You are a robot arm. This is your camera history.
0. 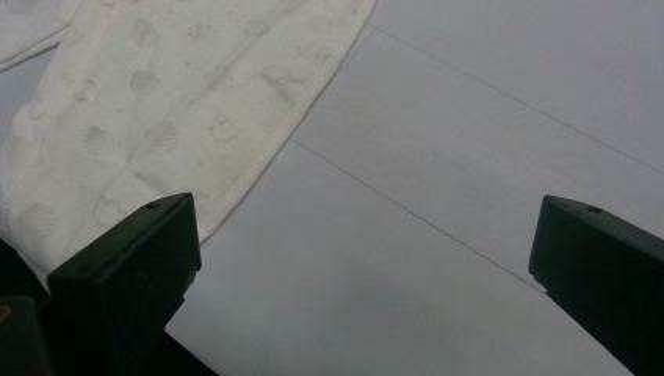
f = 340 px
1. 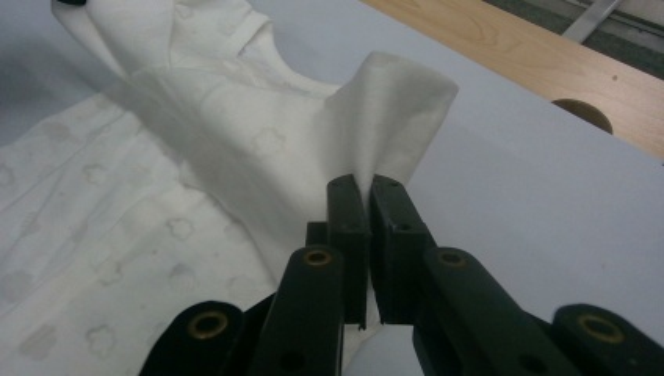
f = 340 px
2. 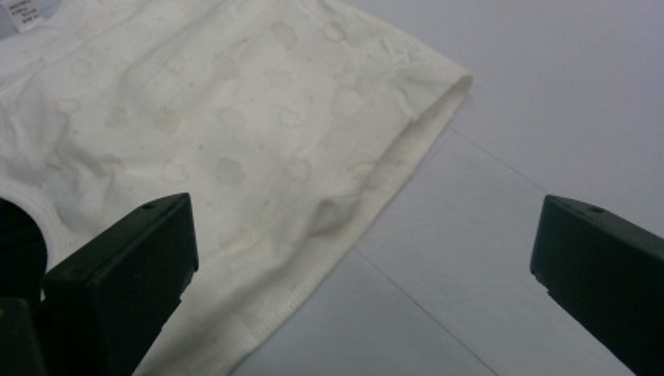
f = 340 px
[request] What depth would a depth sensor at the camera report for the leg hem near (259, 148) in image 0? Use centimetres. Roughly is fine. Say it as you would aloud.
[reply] Eighteen centimetres
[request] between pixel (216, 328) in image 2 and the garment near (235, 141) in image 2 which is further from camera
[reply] The garment near (235, 141) in image 2
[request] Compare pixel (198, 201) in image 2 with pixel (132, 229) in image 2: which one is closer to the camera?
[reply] Pixel (132, 229) in image 2
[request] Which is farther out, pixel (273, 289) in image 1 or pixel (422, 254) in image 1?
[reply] Pixel (273, 289) in image 1
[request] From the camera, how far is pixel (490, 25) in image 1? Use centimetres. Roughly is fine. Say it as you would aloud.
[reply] Thirty centimetres
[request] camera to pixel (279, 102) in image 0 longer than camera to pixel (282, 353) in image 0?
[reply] Yep
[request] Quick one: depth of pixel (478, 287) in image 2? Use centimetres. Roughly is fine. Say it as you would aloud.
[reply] Sixteen centimetres
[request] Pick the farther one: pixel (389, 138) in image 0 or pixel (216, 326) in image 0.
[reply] Pixel (389, 138) in image 0
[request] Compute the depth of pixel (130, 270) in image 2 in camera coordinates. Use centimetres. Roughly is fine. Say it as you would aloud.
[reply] Six centimetres
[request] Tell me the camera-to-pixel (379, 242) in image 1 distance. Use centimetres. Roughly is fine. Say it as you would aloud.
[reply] Eight centimetres
